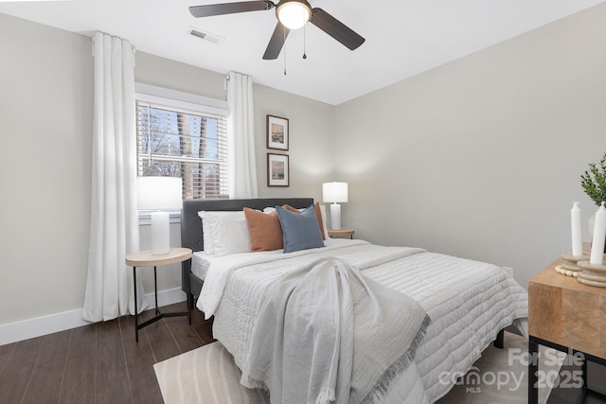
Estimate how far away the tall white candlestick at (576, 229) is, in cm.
126.0
